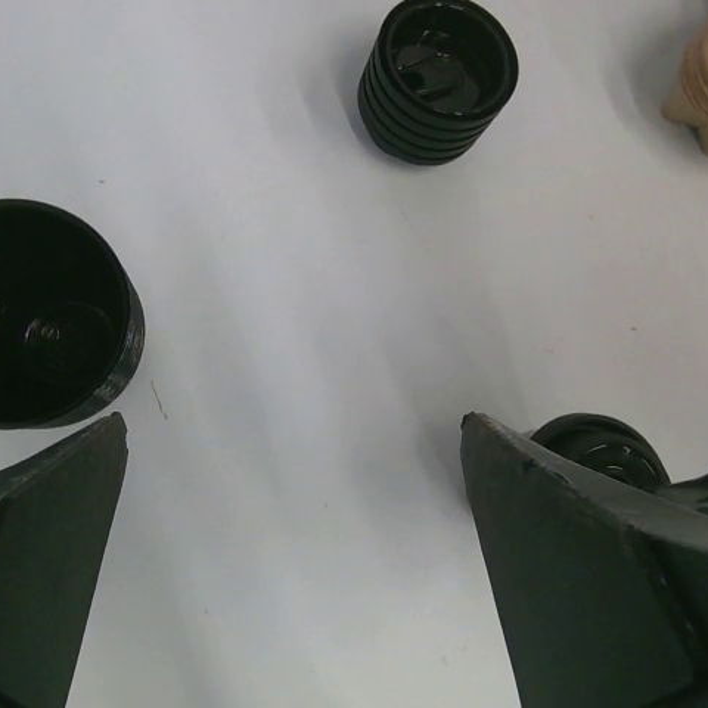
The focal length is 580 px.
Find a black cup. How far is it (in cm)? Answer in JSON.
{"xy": [441, 73], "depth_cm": 36.7}
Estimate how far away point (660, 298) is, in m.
0.423
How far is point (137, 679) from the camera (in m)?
0.336
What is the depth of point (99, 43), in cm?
38.0
